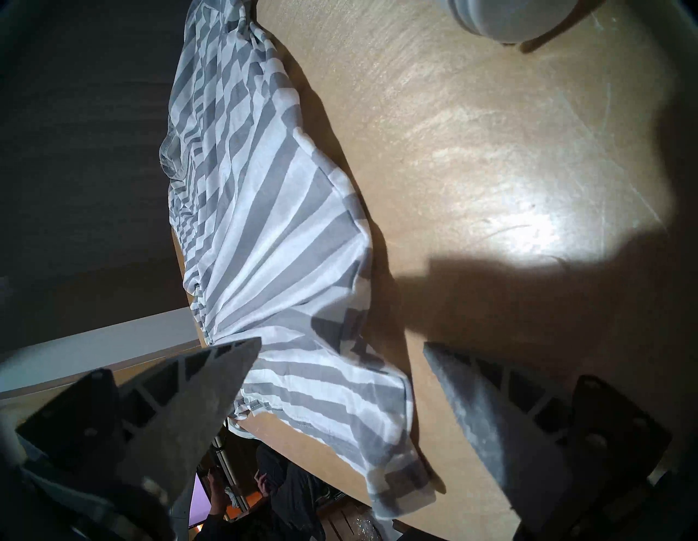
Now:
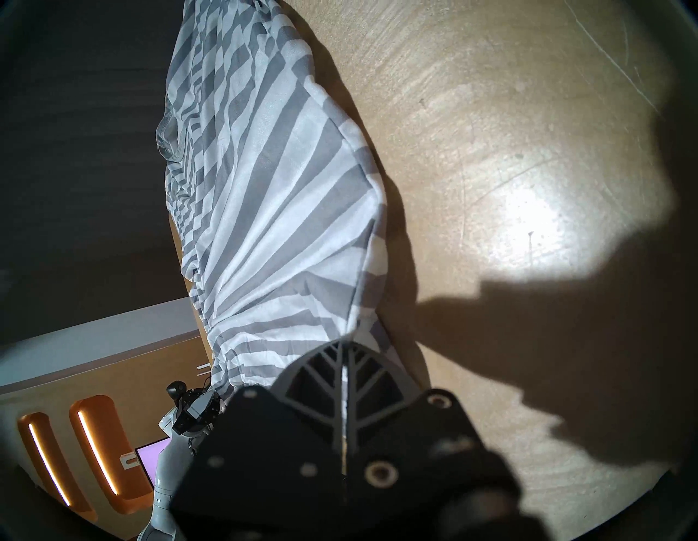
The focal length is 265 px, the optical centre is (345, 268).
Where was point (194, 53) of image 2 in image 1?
[196, 78]
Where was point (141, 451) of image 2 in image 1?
hidden
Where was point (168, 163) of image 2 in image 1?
[171, 181]
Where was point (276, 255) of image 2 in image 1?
[275, 283]
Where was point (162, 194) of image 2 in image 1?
[165, 208]
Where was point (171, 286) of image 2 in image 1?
[173, 297]
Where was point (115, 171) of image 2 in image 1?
[119, 182]
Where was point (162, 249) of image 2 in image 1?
[165, 260]
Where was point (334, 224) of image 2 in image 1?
[326, 263]
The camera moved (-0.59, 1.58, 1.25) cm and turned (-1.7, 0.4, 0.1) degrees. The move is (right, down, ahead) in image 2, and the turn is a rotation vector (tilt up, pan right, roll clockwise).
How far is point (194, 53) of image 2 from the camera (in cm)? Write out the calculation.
Match in image 1: (196, 78)
Lens distortion: too large to triangulate
Estimated depth ≈ 25.7 cm
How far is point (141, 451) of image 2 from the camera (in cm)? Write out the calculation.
Match in image 1: hidden, so can't triangulate
Estimated depth ≈ 138.3 cm
